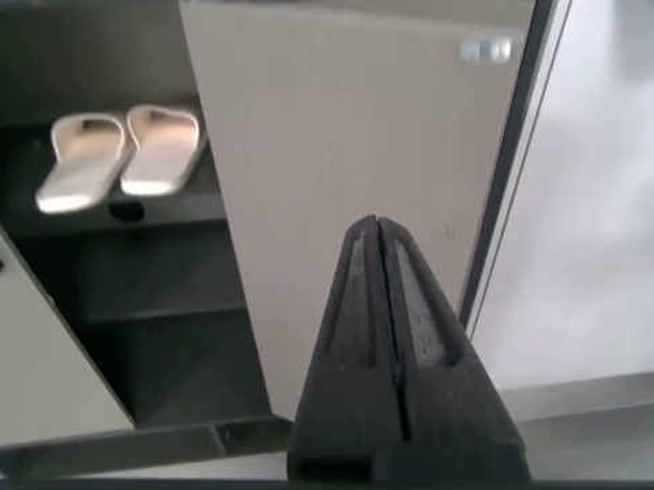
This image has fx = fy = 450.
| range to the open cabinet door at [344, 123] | 12.1 in |
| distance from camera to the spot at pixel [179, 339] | 26.6 in |
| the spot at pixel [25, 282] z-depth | 15.3 in |
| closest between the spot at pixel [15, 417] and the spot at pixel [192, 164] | The spot at pixel [192, 164] |
